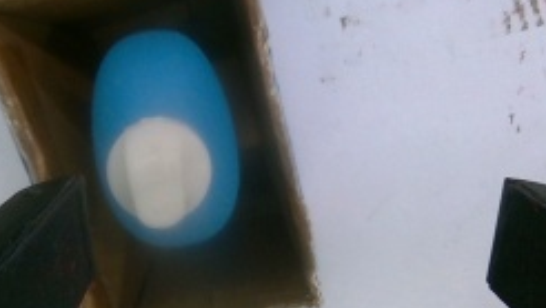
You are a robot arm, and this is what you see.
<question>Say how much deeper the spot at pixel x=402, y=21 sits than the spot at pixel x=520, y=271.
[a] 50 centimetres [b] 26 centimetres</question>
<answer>b</answer>
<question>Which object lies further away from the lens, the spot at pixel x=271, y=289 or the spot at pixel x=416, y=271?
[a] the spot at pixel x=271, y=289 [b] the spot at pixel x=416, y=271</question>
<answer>b</answer>
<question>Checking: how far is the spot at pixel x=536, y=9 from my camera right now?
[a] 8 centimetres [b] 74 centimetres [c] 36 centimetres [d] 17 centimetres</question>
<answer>c</answer>
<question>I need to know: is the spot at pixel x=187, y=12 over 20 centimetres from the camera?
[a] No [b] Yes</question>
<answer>b</answer>
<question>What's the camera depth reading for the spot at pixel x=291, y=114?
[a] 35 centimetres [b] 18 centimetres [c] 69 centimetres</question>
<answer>a</answer>
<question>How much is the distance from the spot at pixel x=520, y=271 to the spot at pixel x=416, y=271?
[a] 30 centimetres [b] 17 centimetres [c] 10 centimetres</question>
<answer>a</answer>
